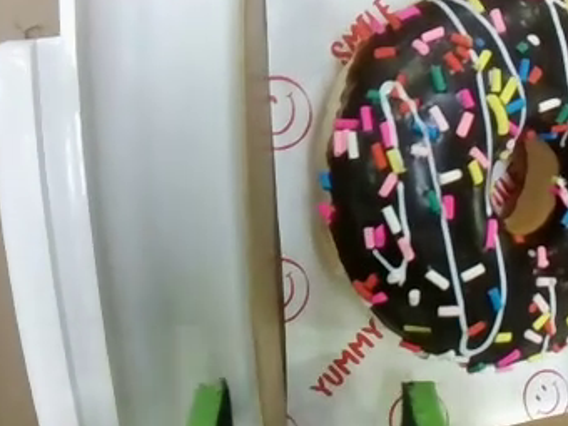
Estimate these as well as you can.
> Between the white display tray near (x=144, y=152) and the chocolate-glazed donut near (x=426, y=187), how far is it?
2.5 in
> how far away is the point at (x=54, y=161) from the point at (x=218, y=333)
2.6 in
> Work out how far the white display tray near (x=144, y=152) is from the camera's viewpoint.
5.4 in
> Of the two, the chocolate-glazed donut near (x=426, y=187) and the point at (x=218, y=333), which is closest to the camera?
The chocolate-glazed donut near (x=426, y=187)
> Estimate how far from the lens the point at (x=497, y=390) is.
6.4 in
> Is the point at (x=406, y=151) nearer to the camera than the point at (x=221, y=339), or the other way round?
The point at (x=406, y=151)
